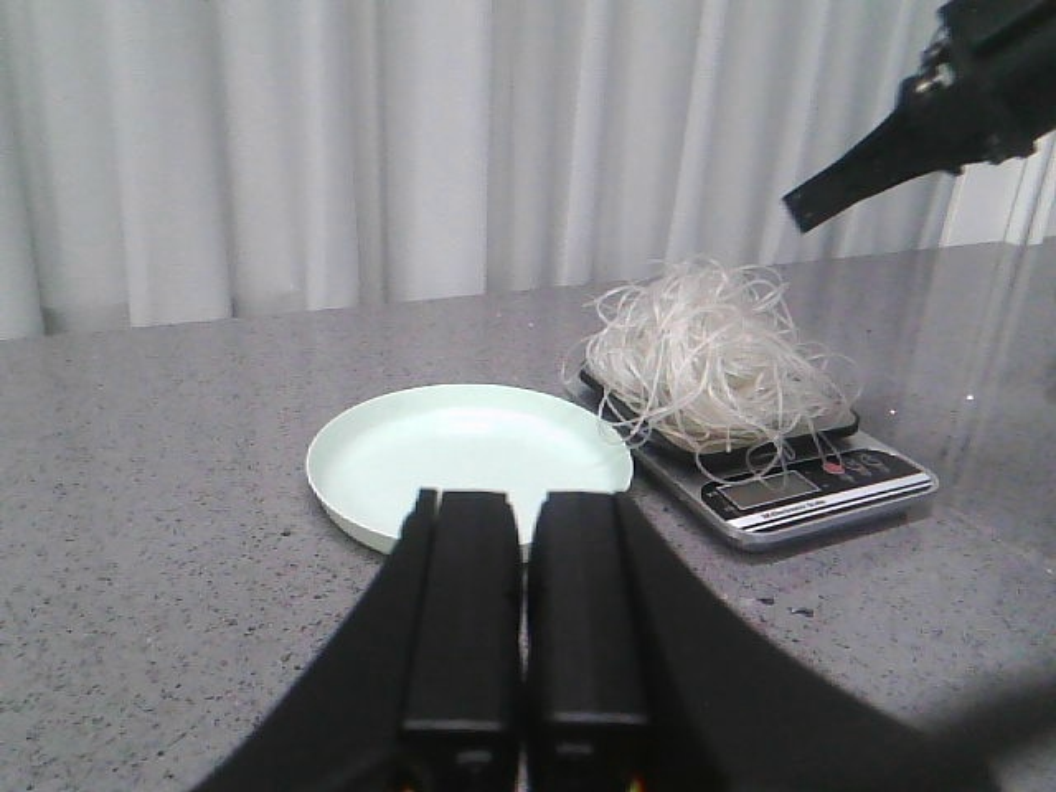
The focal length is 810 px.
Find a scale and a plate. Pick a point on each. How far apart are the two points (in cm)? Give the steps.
Scale: at (830, 494), depth ≈ 44.2 cm
Plate: at (522, 444), depth ≈ 51.1 cm
Offset in the image plane ≈ 17.0 cm
Depth offset = 51.1 - 44.2 = 6.9 cm
Straight-line distance = √(offset in the image plane² + depth offset²) = √(17.0² + 6.9²) = 18.3 cm
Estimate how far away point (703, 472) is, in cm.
45.2
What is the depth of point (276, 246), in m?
0.733
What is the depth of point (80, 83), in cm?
62.0
